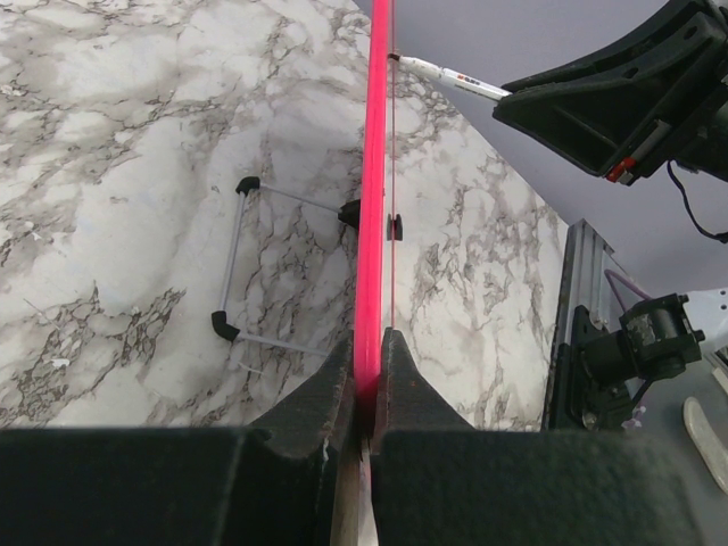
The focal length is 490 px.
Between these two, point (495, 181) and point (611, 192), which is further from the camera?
point (611, 192)

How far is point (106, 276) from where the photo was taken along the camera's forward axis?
1.120 ft

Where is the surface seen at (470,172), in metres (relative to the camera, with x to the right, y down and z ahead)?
(0.154, -0.145, 0.703)

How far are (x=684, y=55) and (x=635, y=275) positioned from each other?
28.70 inches

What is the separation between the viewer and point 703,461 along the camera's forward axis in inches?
27.66

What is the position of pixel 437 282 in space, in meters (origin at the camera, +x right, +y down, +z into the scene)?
(0.082, 0.011, 0.543)

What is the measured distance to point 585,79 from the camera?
286mm

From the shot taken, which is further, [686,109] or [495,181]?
[495,181]

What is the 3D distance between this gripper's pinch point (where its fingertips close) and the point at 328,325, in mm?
283

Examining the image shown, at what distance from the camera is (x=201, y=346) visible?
1.169 feet

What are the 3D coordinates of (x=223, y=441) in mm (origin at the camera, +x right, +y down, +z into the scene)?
(-9, 11, 34)

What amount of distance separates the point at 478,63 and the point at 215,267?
565 mm

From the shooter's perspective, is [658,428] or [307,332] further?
[658,428]

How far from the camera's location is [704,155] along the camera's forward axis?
28.8 centimetres

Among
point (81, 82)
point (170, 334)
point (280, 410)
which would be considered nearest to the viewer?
point (280, 410)

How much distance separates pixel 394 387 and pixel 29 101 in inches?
15.51

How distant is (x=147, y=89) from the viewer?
43.4cm

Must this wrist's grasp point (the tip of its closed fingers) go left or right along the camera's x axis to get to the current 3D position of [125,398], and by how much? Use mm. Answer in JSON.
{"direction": "left", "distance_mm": 150}

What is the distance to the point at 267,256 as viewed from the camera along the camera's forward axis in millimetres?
426

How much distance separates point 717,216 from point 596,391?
0.405 meters

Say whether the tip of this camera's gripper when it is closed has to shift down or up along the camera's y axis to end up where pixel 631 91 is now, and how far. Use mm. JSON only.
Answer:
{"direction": "up", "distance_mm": 126}

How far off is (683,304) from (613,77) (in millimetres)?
371

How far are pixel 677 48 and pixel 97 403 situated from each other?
386 mm

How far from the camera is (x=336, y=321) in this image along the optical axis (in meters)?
0.435

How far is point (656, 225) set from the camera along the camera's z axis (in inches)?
31.81

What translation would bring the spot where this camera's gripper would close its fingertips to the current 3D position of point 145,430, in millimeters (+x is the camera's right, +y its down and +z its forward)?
(-18, -10, -114)

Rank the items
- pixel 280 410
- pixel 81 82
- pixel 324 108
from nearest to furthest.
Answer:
pixel 280 410, pixel 81 82, pixel 324 108
